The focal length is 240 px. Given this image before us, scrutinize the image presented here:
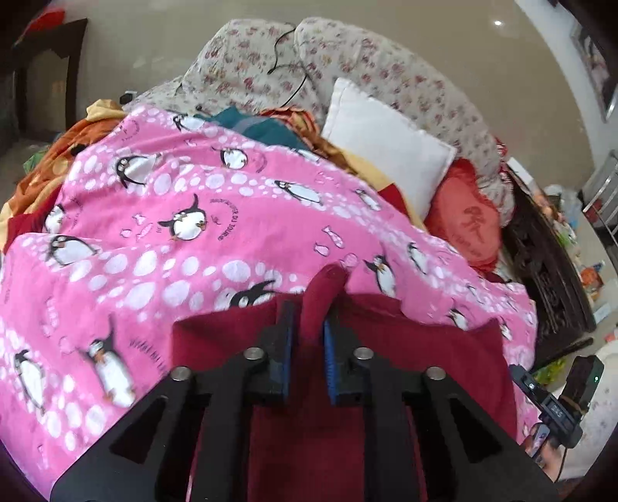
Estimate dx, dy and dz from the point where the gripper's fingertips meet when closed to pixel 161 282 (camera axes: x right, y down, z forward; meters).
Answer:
(-0.095, -0.015, 0.004)

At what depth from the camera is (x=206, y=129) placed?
0.951 feet

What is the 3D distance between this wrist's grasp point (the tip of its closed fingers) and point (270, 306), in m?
0.024

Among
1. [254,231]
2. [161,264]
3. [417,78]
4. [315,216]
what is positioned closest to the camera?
[161,264]

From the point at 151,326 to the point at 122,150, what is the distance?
0.219 meters

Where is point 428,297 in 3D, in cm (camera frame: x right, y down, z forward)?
(16.4, 6.0, 28.7)

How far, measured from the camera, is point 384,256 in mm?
233

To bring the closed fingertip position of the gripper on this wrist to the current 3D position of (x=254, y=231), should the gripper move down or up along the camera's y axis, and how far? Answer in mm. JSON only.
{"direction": "up", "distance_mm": 51}

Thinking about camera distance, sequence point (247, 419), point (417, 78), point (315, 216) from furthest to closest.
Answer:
point (417, 78), point (315, 216), point (247, 419)

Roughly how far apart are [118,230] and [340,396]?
9.23 inches

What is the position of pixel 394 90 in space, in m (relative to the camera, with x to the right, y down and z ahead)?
(0.249, -0.460, 0.524)

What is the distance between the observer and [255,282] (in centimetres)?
16.1

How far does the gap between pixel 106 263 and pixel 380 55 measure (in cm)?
74.3

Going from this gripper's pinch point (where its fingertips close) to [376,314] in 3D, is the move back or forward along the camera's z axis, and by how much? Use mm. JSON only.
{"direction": "forward", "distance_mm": 40}

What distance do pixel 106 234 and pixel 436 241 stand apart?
0.531m

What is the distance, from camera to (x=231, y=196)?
0.202m

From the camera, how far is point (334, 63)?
484 mm

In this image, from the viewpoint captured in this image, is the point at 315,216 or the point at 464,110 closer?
the point at 315,216

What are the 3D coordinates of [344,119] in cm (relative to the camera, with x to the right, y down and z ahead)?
(9.3, -32.5, 50.7)

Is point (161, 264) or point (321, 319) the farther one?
point (161, 264)

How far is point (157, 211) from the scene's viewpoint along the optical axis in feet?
0.628

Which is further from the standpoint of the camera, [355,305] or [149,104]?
[149,104]

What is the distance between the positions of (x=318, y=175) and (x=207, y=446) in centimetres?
31.0

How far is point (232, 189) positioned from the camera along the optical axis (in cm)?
21.1

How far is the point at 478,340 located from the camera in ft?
0.744

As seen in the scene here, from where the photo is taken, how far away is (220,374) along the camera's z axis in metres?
0.065

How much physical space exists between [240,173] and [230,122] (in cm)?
23.9
